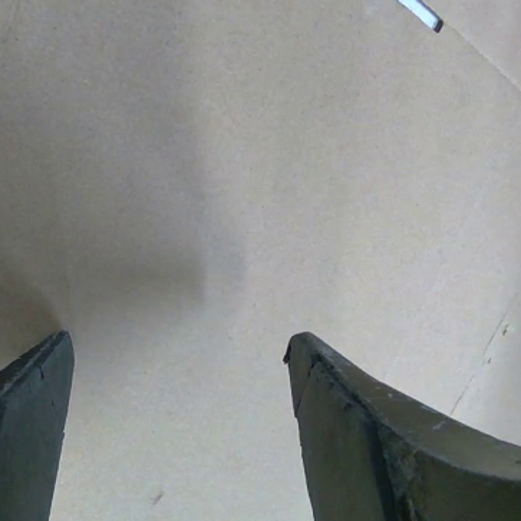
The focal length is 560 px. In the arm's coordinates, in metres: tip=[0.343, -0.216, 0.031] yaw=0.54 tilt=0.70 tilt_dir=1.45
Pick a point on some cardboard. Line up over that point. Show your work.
Cardboard: at (185, 148)
Going straight down, the gripper lands at: (158, 322)
Offset right in the picture ≈ 0.008 m
Offset up in the picture ≈ 0.050 m
Picture right, in the arm's axes = (cos(yaw), sin(yaw)) = (cos(0.54), sin(0.54)) = (0.858, 0.514)
Picture up, in the arm's axes = (-sin(yaw), cos(yaw)) = (-0.514, 0.858)
Move = offset right × picture right + offset up × picture up = 0.008 × (0.858, 0.514) + 0.050 × (-0.514, 0.858) = (-0.019, 0.047) m
Goal = tip + move = (0.343, -0.216) + (-0.019, 0.047) = (0.324, -0.169) m
Distance to move = √((-0.019)² + 0.047²) = 0.051 m
Already lined up (within 0.02 m)? 0.051 ≥ 0.02, so no
